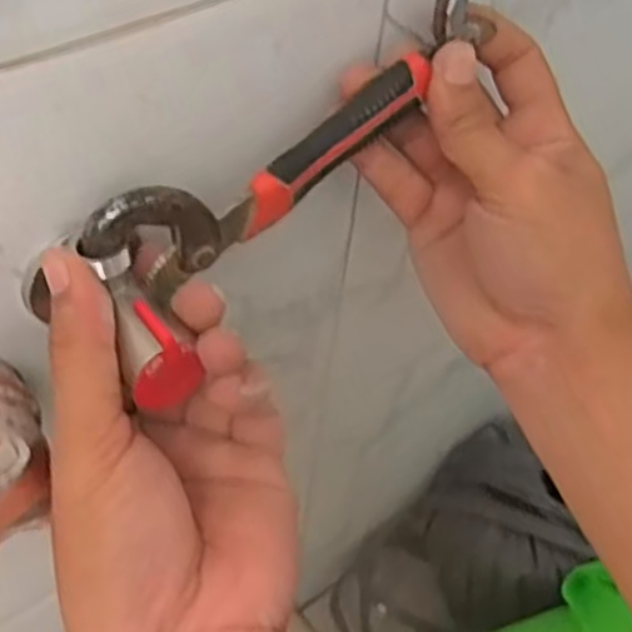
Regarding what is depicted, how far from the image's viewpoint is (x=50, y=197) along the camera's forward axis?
0.28 metres

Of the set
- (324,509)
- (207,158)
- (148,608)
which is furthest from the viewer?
(324,509)

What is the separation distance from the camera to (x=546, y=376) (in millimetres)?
320

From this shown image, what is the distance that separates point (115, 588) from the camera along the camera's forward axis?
250 mm

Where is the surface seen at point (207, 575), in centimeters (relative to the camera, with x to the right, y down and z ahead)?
(-3.3, 7.9, 26.5)

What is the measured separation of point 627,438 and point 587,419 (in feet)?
0.05

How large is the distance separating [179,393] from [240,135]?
0.10m

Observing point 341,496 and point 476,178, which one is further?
point 341,496

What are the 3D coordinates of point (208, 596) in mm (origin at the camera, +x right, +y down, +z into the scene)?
(-32, 84, 260)

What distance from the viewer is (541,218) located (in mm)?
302

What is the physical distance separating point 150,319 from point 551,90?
0.629 ft

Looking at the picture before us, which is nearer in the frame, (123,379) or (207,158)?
(123,379)

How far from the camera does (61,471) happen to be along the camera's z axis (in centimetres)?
26.2

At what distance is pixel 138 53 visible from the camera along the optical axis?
264mm

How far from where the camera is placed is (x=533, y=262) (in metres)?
0.30

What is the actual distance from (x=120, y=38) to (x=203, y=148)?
5.9 centimetres

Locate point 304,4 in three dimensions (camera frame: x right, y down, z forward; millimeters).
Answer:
(-4, -109, 297)

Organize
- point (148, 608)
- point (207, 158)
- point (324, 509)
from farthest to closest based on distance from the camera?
point (324, 509) → point (207, 158) → point (148, 608)

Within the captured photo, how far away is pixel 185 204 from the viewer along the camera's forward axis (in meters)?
0.29

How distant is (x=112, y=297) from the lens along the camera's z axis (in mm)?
281

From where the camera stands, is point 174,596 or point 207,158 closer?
point 174,596

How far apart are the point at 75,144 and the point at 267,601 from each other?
15.6 centimetres

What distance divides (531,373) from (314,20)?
0.15 m
